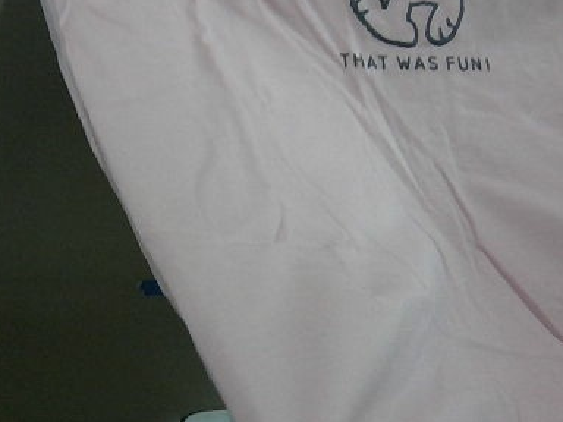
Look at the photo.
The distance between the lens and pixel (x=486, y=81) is 19.0 in.
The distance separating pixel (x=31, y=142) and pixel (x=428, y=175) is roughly 10.0 in.
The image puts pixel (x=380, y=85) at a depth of 17.9 in.
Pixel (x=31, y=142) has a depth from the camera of 15.9 in.
